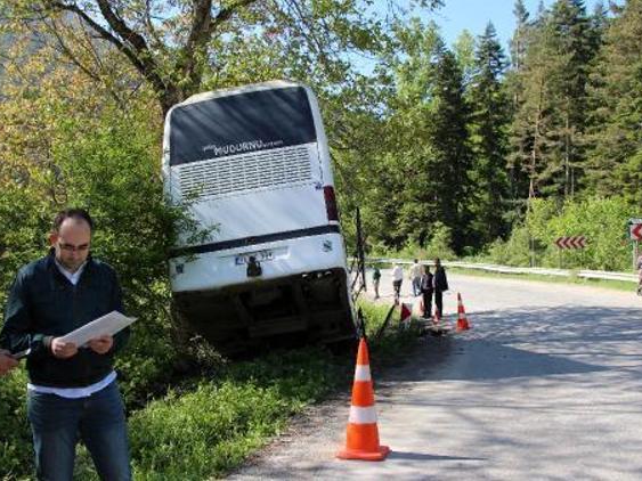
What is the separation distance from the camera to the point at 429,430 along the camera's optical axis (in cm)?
729

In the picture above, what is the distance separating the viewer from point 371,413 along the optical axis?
637cm

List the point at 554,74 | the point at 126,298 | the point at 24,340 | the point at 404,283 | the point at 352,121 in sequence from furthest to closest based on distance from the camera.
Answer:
the point at 554,74 → the point at 404,283 → the point at 352,121 → the point at 126,298 → the point at 24,340

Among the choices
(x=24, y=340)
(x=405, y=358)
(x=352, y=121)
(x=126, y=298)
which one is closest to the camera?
(x=24, y=340)

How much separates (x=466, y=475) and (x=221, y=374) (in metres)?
5.17

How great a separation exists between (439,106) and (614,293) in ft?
108

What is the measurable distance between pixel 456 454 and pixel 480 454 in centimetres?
20

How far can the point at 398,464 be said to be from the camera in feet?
20.1

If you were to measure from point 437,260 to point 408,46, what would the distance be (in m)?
5.75

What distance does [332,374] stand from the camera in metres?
10.3

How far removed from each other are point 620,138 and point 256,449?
1839 inches

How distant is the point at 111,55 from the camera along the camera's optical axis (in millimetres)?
16280

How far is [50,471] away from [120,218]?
6199 mm

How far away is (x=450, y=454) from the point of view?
21.0 feet

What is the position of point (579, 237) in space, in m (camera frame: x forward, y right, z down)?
(35.48, 12.09, -0.13)

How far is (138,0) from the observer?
14737 mm

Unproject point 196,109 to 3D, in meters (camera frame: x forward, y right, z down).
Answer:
(10.36, -1.70, -1.78)

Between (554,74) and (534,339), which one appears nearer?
(534,339)

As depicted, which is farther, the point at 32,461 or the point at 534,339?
the point at 534,339

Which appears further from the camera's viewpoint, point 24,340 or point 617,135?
point 617,135

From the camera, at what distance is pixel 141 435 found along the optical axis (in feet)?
23.8

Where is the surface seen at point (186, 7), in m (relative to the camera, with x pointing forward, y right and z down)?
(15.83, -2.81, -4.87)

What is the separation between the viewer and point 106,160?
10021 mm
